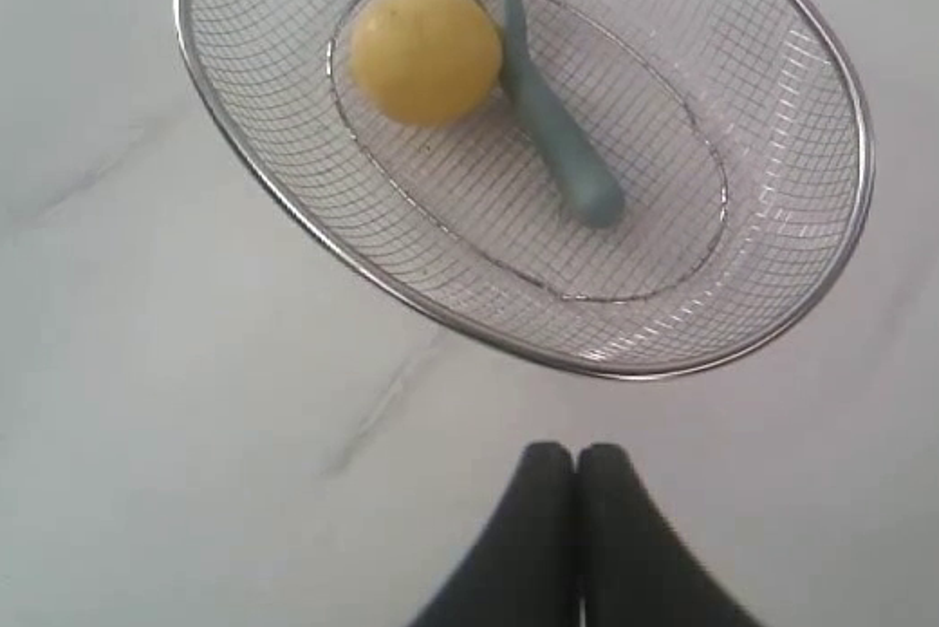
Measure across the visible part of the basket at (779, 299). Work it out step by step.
Real size ≈ 24.9 cm
Edge pixels: (221, 131), (871, 131)
Size in the image = 871 − 221 = 650 px
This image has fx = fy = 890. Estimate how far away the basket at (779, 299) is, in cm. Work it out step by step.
Distance = focal length × real size / size in the image = 890 × 24.9 / 650 = 34.1 cm
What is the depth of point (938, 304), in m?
0.40
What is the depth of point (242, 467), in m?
0.37
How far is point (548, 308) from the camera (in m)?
0.39
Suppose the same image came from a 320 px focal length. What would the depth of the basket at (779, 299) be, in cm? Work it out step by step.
Distance = focal length × real size / size in the image = 320 × 24.9 / 650 = 12.3 cm
